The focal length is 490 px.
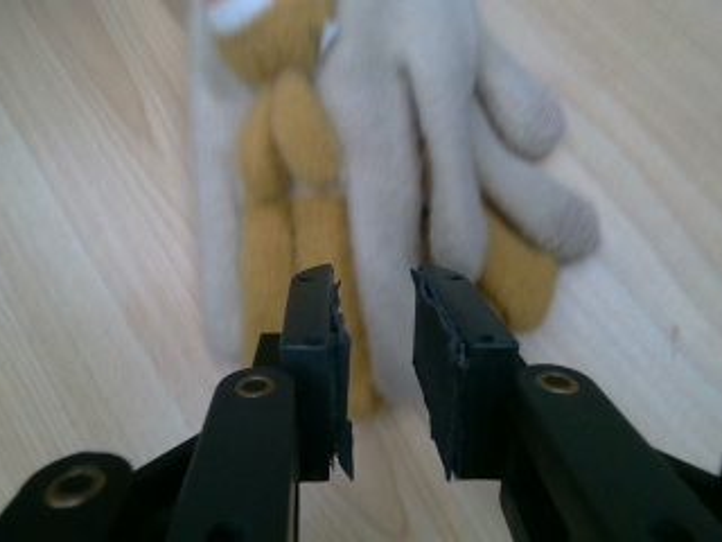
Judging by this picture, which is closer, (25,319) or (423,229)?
(423,229)

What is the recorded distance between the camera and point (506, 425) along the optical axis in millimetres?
75

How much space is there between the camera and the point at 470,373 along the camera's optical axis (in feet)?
0.240

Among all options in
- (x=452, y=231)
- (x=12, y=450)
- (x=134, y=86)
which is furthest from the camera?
(x=134, y=86)

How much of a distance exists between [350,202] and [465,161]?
36 mm

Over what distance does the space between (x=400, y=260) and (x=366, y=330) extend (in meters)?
0.022

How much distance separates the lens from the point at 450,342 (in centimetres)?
7.7

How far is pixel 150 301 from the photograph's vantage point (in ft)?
0.515

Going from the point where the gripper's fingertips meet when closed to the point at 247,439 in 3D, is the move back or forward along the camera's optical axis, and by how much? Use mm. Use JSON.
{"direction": "back", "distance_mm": 54}

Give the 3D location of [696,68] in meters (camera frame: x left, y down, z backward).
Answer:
(-0.114, -0.069, -0.173)

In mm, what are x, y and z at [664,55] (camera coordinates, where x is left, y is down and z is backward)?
(-105, -75, -174)

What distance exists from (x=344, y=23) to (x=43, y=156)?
4.63 inches

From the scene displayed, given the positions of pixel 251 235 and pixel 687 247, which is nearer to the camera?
pixel 251 235

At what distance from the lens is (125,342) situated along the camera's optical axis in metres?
0.155

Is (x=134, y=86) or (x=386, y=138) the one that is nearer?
(x=386, y=138)

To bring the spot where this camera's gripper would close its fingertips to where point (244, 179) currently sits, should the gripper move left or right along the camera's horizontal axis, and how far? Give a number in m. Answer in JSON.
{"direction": "left", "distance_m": 0.033}

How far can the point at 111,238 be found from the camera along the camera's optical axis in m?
0.162

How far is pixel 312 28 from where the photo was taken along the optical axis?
12.7 cm

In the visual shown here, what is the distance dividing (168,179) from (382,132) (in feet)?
0.268

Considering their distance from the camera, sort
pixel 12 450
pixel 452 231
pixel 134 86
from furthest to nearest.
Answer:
1. pixel 134 86
2. pixel 12 450
3. pixel 452 231

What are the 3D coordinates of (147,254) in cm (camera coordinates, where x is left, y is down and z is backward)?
(7.2, -0.6, -16.0)

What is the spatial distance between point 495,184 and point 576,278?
40 millimetres

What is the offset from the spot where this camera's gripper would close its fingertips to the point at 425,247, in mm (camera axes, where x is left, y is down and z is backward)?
(-15, -13, -24)

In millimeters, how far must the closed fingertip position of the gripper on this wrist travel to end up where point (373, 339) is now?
21

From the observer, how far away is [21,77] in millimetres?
175

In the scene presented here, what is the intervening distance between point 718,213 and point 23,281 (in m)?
0.230

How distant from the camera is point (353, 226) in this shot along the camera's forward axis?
0.121 m
